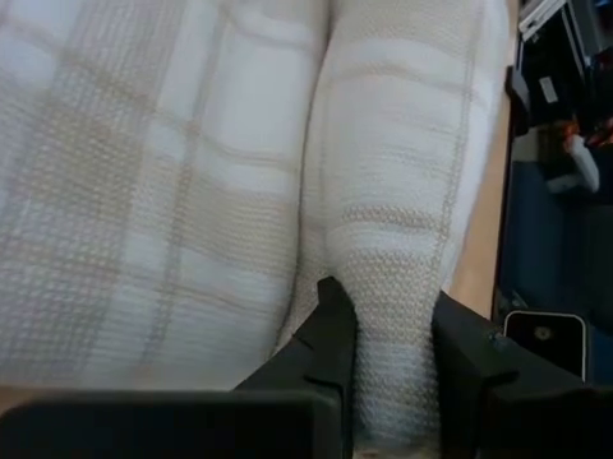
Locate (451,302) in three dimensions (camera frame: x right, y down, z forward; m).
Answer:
(0.031, 0.016, 0.085)

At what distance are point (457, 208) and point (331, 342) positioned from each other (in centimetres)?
4.5

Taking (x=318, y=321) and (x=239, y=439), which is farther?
(x=318, y=321)

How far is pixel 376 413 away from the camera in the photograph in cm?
7.4

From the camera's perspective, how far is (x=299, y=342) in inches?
2.79

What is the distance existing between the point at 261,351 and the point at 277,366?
5.2 centimetres

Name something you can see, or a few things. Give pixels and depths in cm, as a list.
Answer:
- roll (395,230): 8.8 cm

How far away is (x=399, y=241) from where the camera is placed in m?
0.087

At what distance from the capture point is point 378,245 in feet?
0.285

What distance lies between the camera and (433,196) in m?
0.091

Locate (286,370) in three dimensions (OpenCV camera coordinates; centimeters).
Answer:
(-0.3, 2.1, 6.1)

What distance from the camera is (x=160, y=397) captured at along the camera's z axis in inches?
1.42

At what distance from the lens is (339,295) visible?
0.091m

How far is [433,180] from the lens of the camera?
9.3 cm

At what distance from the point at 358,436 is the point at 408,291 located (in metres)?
0.029

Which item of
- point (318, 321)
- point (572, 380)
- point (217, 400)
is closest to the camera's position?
point (217, 400)

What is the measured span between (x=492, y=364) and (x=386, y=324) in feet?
0.075

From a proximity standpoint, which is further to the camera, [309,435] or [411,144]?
[411,144]
